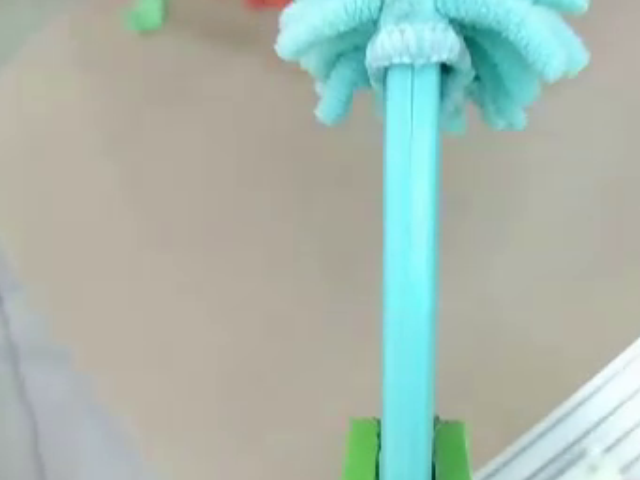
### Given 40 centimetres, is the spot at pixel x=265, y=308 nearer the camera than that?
no

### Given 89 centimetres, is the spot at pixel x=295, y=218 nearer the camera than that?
yes

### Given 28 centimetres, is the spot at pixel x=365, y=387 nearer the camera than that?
no

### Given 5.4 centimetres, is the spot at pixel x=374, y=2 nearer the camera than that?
no

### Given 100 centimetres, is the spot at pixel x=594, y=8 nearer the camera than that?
yes

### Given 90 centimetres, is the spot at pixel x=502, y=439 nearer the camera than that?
yes

